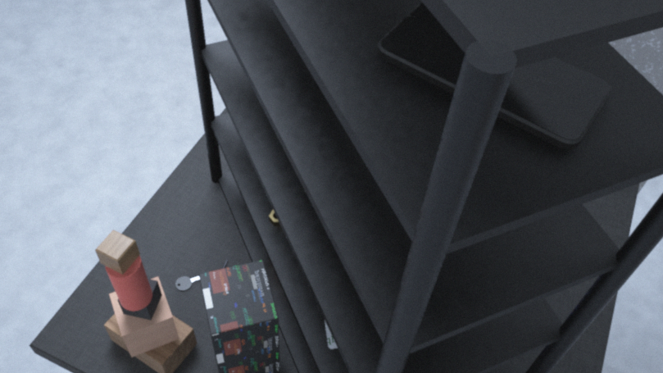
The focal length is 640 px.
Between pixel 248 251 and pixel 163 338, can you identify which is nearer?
pixel 163 338

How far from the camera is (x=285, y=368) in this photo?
845mm

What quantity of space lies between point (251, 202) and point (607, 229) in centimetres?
57.9

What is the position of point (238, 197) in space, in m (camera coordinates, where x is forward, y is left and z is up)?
(1.002, 0.147, -0.018)

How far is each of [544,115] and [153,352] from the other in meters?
0.599

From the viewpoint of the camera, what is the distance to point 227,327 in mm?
651

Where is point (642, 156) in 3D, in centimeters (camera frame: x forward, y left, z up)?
(38.3, -18.8, 1.8)

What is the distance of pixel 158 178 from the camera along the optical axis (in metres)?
1.822

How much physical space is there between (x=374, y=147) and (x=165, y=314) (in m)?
0.486

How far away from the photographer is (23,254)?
1644 millimetres

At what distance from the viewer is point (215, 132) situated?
90.8cm

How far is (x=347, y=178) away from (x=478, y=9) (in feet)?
0.964

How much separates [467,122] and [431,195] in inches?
2.05

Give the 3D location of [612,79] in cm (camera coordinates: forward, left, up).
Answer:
(42.5, -18.8, 7.1)

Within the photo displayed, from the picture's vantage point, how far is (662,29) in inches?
34.82

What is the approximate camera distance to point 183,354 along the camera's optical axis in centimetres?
83.7

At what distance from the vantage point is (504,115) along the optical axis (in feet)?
1.283

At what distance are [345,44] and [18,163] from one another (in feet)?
5.456

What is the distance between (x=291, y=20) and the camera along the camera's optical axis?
0.444m
